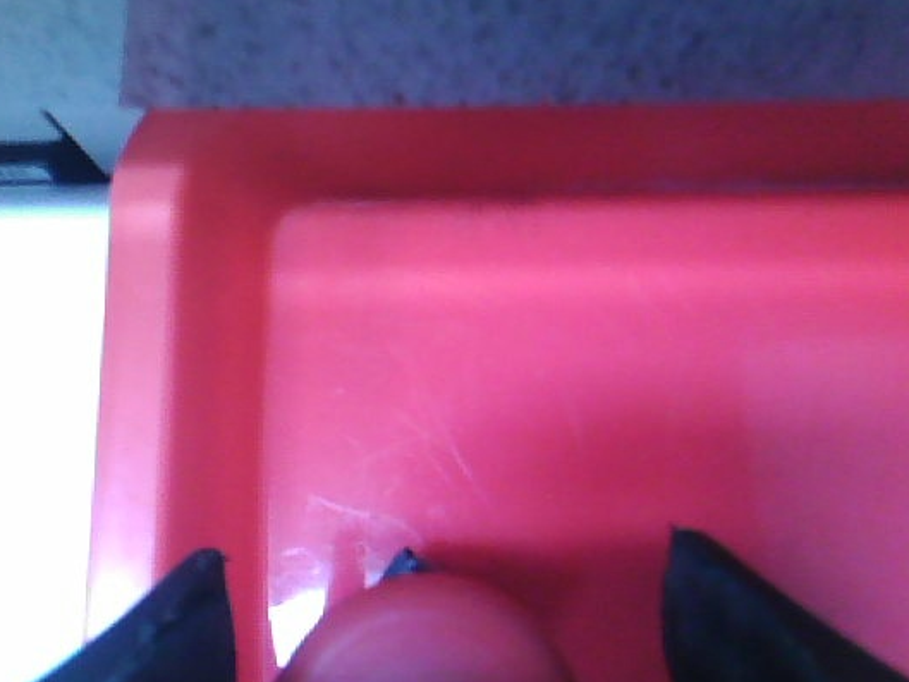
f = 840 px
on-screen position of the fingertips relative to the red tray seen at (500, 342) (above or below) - Below.
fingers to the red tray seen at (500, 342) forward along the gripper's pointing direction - 7.8 centimetres.
